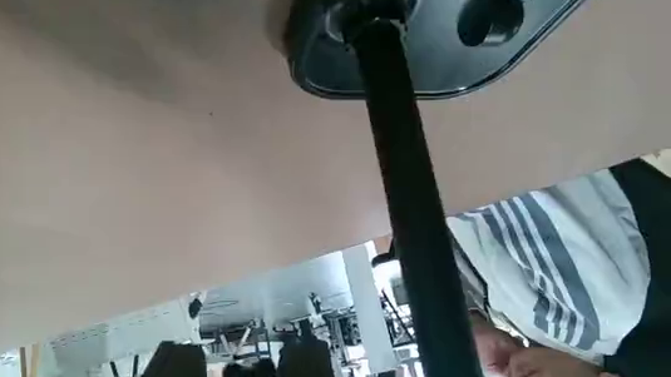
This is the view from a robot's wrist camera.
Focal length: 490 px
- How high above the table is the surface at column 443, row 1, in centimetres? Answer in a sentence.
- Relative to the table, the height of the surface at column 443, row 1 is 1.9 cm.
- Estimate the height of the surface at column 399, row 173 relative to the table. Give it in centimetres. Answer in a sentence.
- The surface at column 399, row 173 is 8.8 cm above the table.
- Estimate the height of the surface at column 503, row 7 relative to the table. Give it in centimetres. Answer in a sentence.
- The surface at column 503, row 7 is 2.2 cm above the table.
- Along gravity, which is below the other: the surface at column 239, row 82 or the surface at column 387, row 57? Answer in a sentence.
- Of the surface at column 239, row 82 and the surface at column 387, row 57, the surface at column 239, row 82 is lower.
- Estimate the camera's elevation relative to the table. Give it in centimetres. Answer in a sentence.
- The camera is 15.2 cm above the table.
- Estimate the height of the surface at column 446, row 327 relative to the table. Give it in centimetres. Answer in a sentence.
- Measured up from the table, the surface at column 446, row 327 is at 14.4 cm.
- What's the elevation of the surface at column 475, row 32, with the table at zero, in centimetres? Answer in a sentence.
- The surface at column 475, row 32 is 2.4 cm above the table.
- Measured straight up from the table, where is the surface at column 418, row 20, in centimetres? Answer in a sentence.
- The surface at column 418, row 20 is 1.9 cm above the table.
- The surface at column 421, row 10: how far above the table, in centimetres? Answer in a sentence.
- Measured up from the table, the surface at column 421, row 10 is at 1.8 cm.
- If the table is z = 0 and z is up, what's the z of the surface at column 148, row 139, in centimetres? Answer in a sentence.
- Relative to the table, the height of the surface at column 148, row 139 is 0.0 cm.
